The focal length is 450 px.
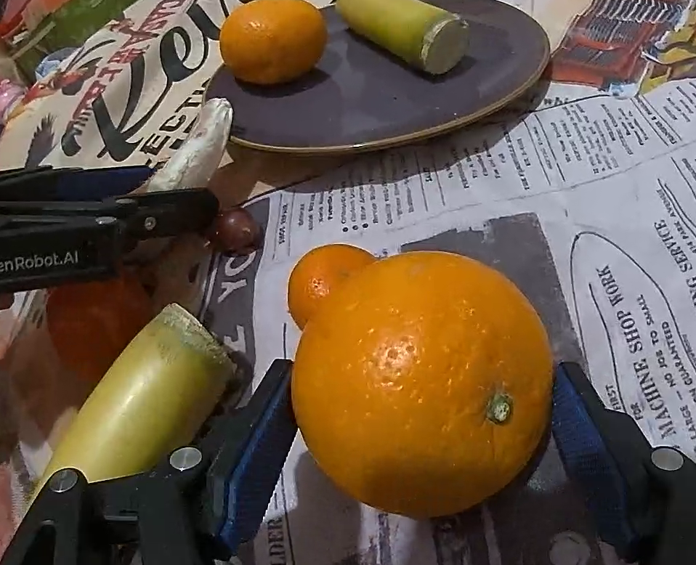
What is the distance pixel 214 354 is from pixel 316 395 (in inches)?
2.25

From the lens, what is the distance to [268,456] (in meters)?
0.090

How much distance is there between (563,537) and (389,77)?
0.226 m

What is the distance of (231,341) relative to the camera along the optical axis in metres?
0.165

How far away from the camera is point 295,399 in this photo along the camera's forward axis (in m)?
0.102

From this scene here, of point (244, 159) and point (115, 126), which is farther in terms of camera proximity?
point (115, 126)

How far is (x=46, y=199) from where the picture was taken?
188 mm

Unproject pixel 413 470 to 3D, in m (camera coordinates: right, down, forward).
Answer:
(0.012, 0.039, 0.086)

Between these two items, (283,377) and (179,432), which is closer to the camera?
(283,377)

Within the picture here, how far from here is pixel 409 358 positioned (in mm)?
88

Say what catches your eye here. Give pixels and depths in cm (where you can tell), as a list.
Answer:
- segment (197,149): 18.0 cm
- small tangerine (324,280)

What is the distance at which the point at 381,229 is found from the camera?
0.569ft

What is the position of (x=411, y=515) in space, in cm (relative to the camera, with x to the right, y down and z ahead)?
(1.3, 5.5, 9.5)

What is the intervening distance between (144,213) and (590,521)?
183mm

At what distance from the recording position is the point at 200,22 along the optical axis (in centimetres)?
33.3

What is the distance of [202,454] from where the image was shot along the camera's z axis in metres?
0.080

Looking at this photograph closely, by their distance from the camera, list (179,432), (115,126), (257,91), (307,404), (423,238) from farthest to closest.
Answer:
(115,126)
(257,91)
(423,238)
(179,432)
(307,404)

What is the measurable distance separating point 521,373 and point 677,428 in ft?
0.213
